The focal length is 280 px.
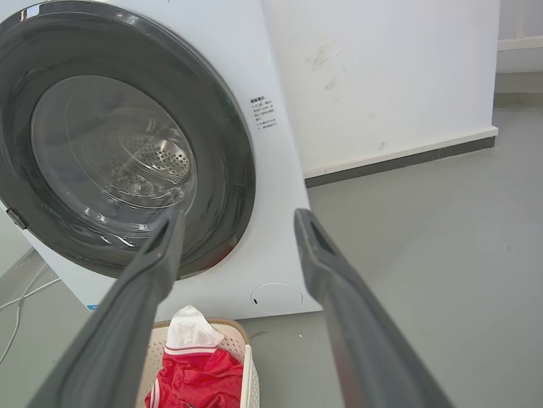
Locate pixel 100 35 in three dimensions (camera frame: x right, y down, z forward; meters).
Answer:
(-0.212, -0.210, 0.319)

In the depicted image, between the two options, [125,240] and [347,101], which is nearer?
[125,240]

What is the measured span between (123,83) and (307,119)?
72.8 cm

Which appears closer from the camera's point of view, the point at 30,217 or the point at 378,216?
the point at 30,217

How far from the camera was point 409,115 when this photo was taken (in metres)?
1.030

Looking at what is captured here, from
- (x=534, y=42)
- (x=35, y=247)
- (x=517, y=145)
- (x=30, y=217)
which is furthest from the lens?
(x=534, y=42)

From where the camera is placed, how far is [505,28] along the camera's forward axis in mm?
1310

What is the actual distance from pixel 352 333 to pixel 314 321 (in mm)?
667

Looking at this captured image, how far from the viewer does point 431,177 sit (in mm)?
1035

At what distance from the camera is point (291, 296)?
2.093ft

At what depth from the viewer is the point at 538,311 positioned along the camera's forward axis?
0.595m

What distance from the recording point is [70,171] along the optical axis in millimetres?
514

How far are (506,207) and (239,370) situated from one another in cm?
83.0

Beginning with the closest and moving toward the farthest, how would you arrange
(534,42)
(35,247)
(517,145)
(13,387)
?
1. (35,247)
2. (13,387)
3. (517,145)
4. (534,42)

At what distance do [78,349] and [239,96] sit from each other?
390 mm

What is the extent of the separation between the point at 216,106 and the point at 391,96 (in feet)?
2.698

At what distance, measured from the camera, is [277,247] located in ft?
1.820

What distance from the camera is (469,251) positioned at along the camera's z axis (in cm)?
75.4

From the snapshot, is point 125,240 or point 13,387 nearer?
point 125,240

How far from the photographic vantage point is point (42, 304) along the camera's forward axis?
3.193 feet

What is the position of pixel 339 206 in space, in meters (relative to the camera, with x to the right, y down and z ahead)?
(0.237, 0.009, 1.038)

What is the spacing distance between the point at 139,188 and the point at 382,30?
85.6 cm

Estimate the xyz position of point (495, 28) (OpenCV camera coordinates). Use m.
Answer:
(0.667, -0.525, 0.890)
